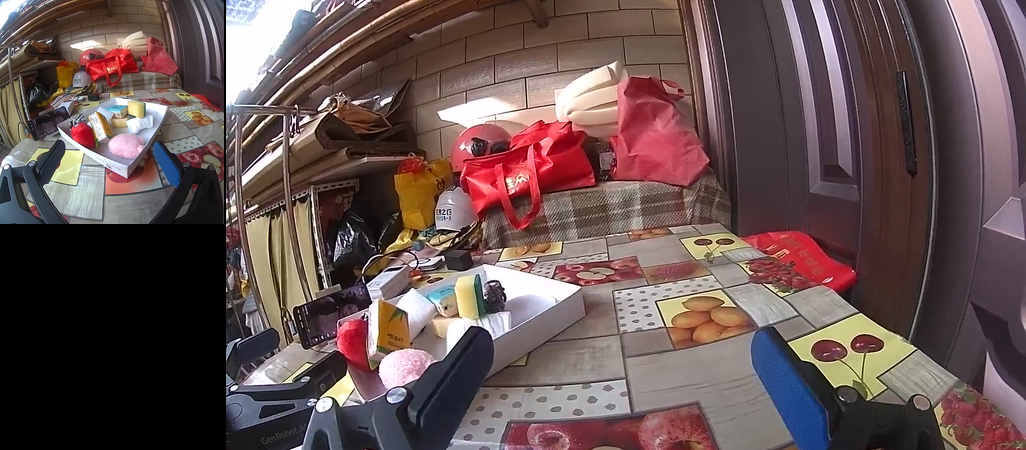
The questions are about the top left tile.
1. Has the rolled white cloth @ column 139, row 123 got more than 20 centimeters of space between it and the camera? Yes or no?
Yes.
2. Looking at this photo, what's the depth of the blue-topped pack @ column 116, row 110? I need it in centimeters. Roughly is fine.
32 centimeters.
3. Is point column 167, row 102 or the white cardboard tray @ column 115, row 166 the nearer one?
The white cardboard tray @ column 115, row 166.
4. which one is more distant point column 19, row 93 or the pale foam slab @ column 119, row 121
Point column 19, row 93.
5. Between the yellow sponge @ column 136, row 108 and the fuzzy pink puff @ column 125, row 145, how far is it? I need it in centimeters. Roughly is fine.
12 centimeters.
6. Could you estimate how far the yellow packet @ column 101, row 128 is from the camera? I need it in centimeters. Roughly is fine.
23 centimeters.
